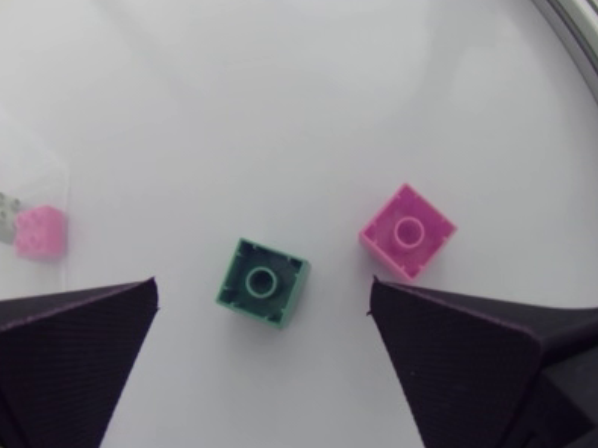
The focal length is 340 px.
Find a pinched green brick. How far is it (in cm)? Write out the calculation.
Position in the image: (265, 279)
Opposite edges: (251, 315), (275, 252)
Size in pixels = sqrt((275 - 251)**2 + (315 - 252)**2) = 67 px
True size ~ 3.1 cm
Distance = focal length * true size / size in pixels = 340 * 3.1 / 67 = 15.7 cm
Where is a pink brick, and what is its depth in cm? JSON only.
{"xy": [409, 230], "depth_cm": 13.8}
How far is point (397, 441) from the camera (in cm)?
12.4
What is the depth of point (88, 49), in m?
0.259
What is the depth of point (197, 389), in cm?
15.4
